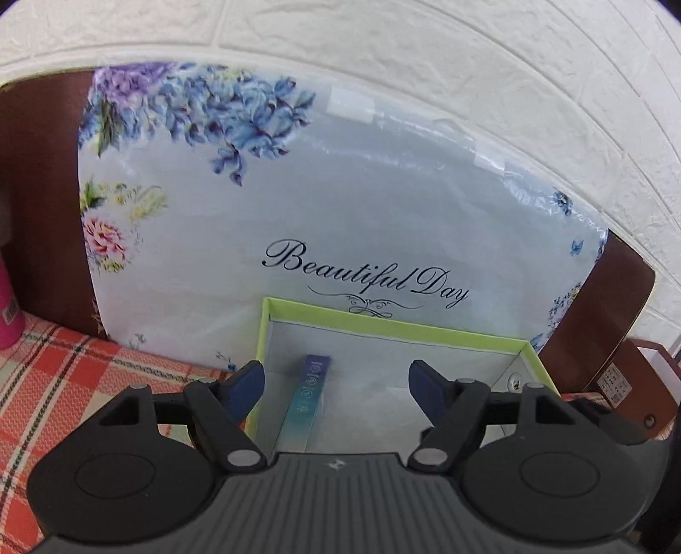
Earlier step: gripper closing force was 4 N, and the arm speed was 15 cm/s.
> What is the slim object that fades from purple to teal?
A slim carton
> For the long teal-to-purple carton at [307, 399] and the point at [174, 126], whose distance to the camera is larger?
The long teal-to-purple carton at [307, 399]
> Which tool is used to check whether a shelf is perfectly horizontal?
A spirit level
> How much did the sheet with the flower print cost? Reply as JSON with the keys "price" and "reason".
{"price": null, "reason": "The photo does not show what the sheet cost, so I can't tell."}
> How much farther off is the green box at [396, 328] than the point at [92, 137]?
Around 4.3 inches
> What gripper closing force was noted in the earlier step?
The gripper closing force was 4 N.
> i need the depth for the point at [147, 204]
Around 7.1 inches
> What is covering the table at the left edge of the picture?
It is a red checked cloth.
